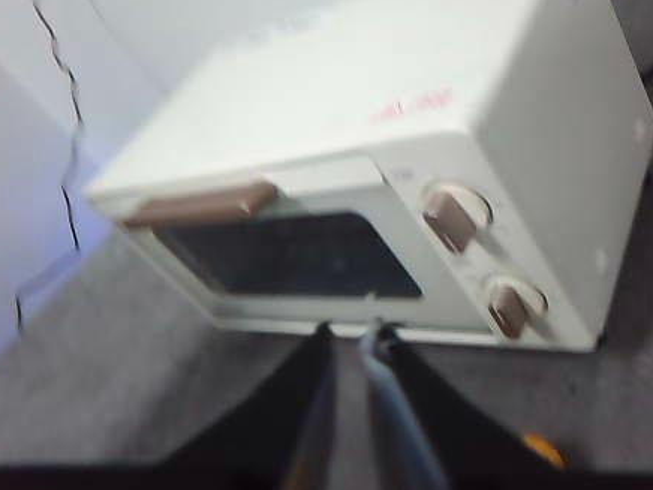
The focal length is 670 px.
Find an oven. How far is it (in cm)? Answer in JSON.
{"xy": [390, 150], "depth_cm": 33.9}
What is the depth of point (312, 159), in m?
0.37
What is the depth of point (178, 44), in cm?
112.0
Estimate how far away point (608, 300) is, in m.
0.41
